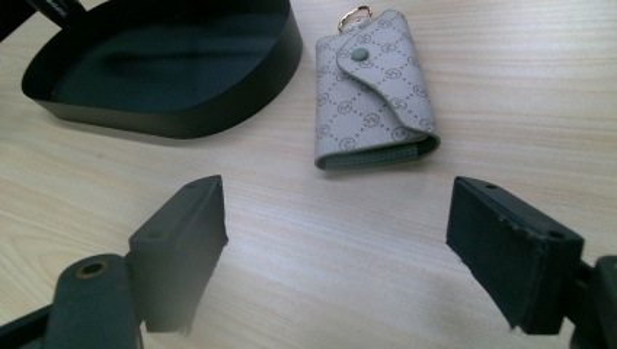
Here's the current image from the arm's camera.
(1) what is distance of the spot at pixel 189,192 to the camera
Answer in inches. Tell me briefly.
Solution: The distance from the camera to the spot at pixel 189,192 is 3.4 in.
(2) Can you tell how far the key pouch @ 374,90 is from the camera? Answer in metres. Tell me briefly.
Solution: From the lens, the key pouch @ 374,90 is about 0.175 m away.
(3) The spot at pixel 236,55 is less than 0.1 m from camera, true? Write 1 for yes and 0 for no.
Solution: 0
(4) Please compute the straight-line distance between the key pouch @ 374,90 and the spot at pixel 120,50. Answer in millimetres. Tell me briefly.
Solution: The 3D distance between the key pouch @ 374,90 and the spot at pixel 120,50 comes to 307 mm.
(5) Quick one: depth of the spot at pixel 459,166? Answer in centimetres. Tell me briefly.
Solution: Looking through the camera, the spot at pixel 459,166 is about 16.2 cm away.
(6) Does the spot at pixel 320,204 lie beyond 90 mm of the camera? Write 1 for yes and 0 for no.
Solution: 1
